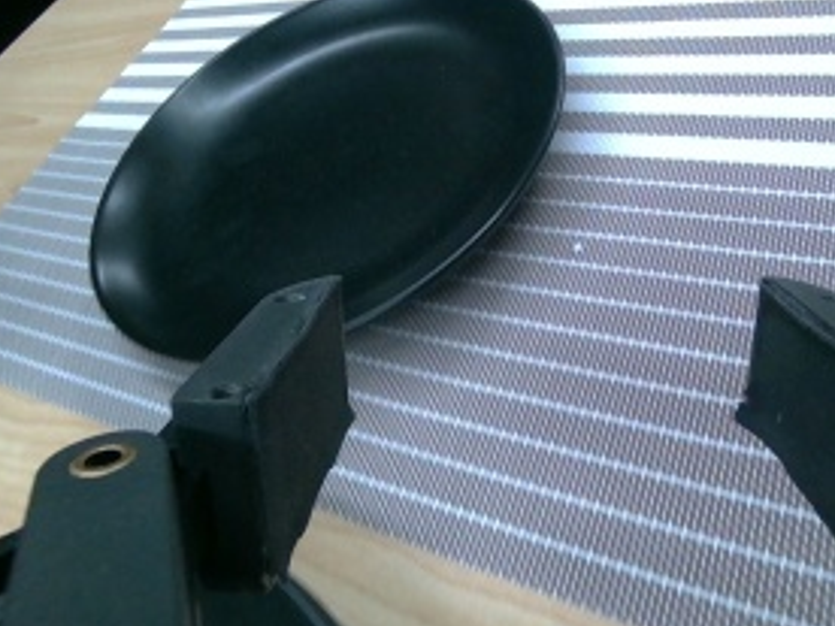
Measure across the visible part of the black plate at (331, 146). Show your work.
True size ≈ 20.5 cm
Edges: (116, 326), (534, 6)
Size in pixels = √((534 − 116)² + (326 − 6)²) = 526 px
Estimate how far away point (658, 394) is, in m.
0.191
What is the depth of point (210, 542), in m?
0.071
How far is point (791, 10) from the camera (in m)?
0.263
